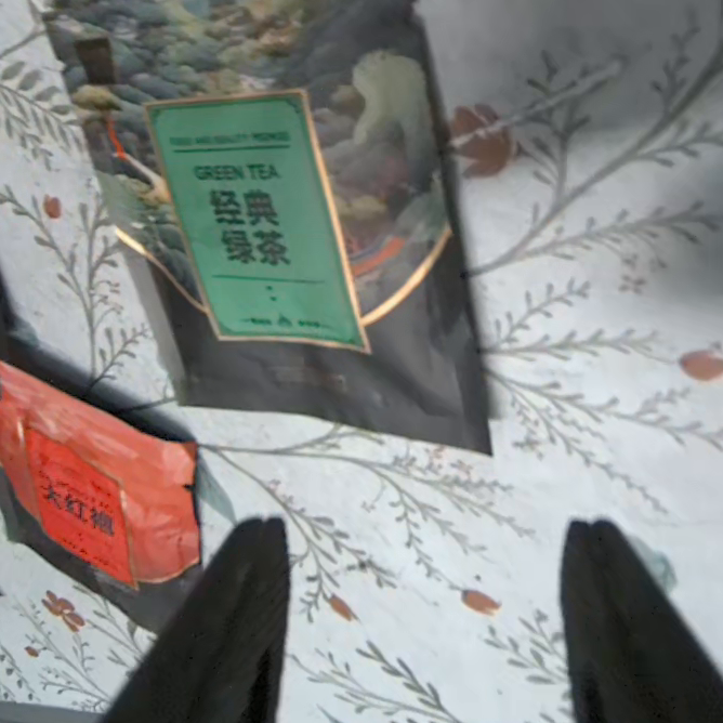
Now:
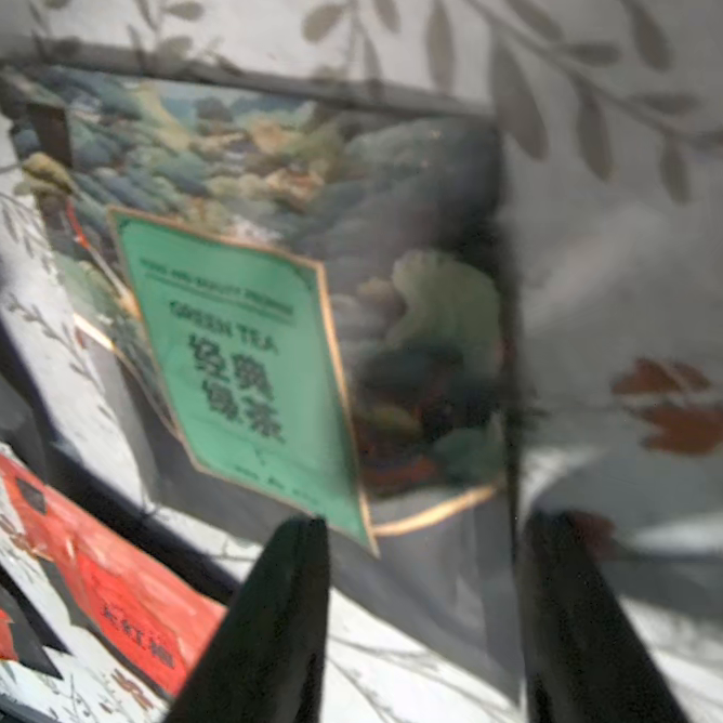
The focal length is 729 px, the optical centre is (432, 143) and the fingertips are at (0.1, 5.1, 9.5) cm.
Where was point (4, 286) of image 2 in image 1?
out of view
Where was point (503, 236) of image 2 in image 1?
[421, 24]
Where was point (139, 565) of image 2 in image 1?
[88, 423]
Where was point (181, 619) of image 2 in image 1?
[124, 466]
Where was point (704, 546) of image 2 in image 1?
[506, 248]
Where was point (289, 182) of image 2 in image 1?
[277, 35]
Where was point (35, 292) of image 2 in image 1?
[11, 174]
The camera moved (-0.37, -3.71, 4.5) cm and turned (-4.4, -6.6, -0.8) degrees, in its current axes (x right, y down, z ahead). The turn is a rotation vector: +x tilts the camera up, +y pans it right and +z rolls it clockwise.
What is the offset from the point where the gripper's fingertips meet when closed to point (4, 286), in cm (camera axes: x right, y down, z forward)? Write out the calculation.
Same point in image 1: out of view, so can't triangulate
Depth ≈ 15.2 cm
Right of the camera ≈ -8.9 cm
Down from the camera ≈ 2.8 cm
From the fingertips = (right, down, depth) − fingertips = (-8.9, 2.8, 15.2) − (0.1, 5.1, 9.5) = (-9.0, -2.3, 5.7) cm
Between the fingers? no
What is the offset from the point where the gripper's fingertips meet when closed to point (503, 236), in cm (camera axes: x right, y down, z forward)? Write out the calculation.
Same point in image 1: (421, 24)
Lens distortion: small
With the camera's turn undone = (421, 24) rotated by (4.4, 6.6, 0.8) degrees = (508, -35)
Parallax in y = -35 − 236 = -271 px
Pixels from centre = -35 − 143 = -178 px
Depth = (focal length × move down − pixels from centre × move ahead) / parallax = (729 × (-3.71) − (-178) × 4.5) / (-271) = (-2704.59 − (-801)) / (-271) = -1903.59 / (-271) = 7.0 cm
Right of the camera = (x − centre x) × depth / focal length = (503 − 432) × 7.0 / 729 = 0.7 cm
Down from the camera = (y − centre y) × depth / focal length = (236 − 143) × 7.0 / 729 = 0.9 cm
From the fingertips = (right, down, depth) − fingertips = (0.7, 0.9, 7.0) − (0.1, 5.1, 9.5) = (0.6, -4.2, -2.5) cm
Between the fingers? no
